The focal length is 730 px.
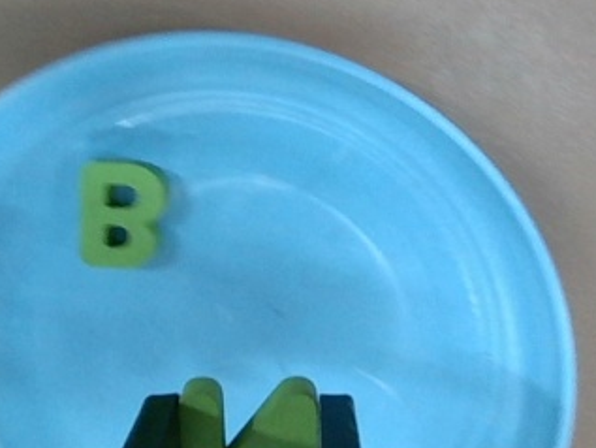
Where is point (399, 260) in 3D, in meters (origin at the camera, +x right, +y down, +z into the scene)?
(0.029, 0.010, 0.209)

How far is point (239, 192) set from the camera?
20.8 centimetres

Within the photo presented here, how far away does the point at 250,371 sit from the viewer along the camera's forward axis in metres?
0.221

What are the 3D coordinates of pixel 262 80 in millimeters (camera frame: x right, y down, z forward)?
(-9, -38, 191)

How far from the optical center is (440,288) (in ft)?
0.683

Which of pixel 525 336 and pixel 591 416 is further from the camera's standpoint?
pixel 591 416

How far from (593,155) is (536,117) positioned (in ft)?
0.065

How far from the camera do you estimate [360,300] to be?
0.700 feet

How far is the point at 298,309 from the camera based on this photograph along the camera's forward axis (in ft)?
0.708

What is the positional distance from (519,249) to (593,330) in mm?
43

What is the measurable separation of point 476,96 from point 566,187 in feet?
0.122

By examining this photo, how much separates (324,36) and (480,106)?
0.048 metres

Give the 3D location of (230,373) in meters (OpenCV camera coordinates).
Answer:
(-0.020, 0.044, 0.221)

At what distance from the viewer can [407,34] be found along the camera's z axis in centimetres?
20.1

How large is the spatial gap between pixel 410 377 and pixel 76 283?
0.102m

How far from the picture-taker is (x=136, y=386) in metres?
0.222

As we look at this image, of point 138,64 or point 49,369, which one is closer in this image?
point 138,64

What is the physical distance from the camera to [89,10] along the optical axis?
203mm

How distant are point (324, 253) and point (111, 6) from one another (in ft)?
0.304

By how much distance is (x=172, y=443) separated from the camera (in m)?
0.151
